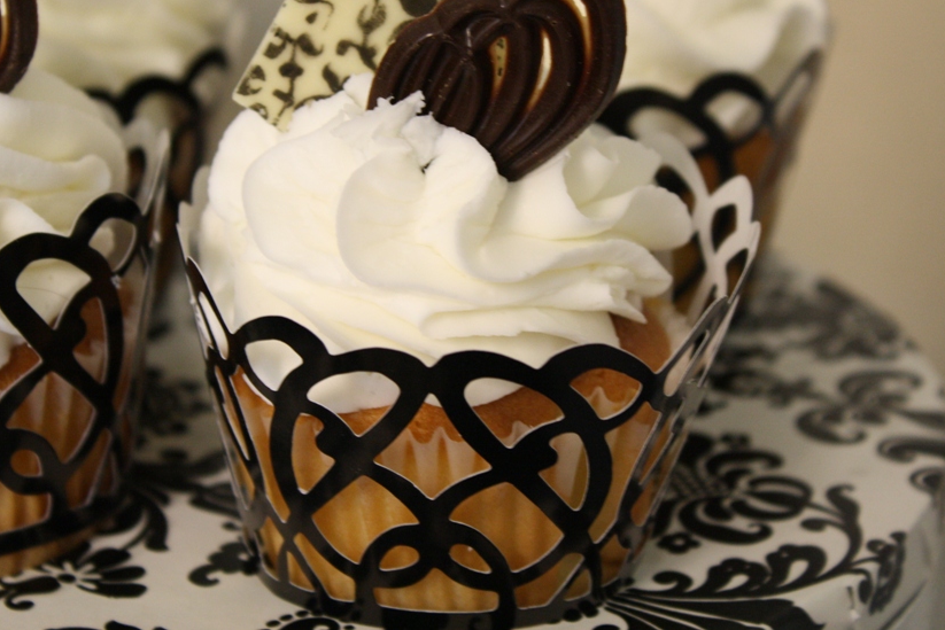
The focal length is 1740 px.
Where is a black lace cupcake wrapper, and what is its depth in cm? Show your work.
Position in the image: (723, 141)
Opposite edges: (601, 116), (800, 130)
Span in pixels = sqrt((800 - 601)^2 + (130 - 116)^2) = 199 px
Physical span: about 3.8 cm
Depth = focal length * physical span / span in pixels = 1740 * 3.8 / 199 = 33.2 cm
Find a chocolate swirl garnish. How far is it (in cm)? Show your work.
Position in the image: (514, 59)
Opposite edges: (371, 103), (626, 24)
Span in pixels = sqrt((626 - 371)^2 + (103 - 24)^2) = 267 px
Physical span: about 3.8 cm
Depth = focal length * physical span / span in pixels = 1740 * 3.8 / 267 = 24.8 cm
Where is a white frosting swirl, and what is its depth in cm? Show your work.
Position in the image: (427, 238)
Opposite edges: (201, 227), (678, 245)
Span in pixels = sqrt((678 - 201)^2 + (245 - 227)^2) = 477 px
Physical span: about 6.7 cm
Depth = focal length * physical span / span in pixels = 1740 * 6.7 / 477 = 24.4 cm
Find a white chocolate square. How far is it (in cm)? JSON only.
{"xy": [347, 9], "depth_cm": 25.7}
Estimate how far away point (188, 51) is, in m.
0.370
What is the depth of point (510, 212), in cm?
24.8
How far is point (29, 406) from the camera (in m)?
0.259
